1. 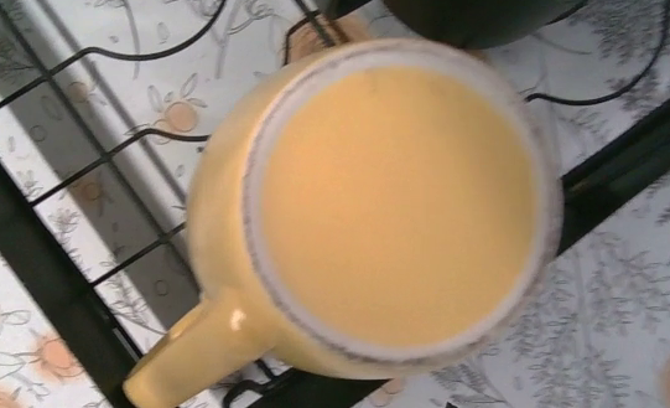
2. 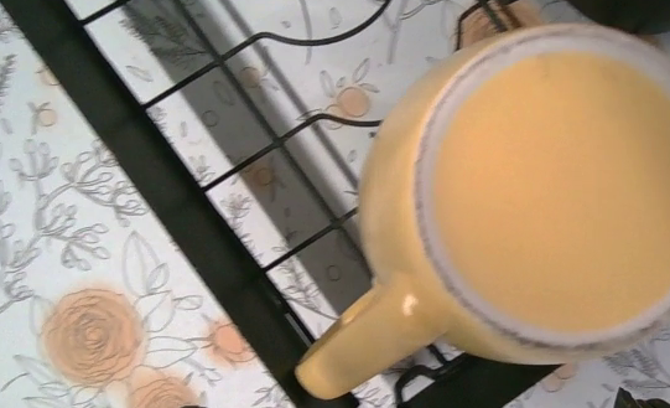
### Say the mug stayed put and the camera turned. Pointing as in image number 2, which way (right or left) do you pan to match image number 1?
Right.

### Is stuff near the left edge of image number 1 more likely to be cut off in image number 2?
No.

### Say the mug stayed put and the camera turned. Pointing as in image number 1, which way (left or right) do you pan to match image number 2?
Left.

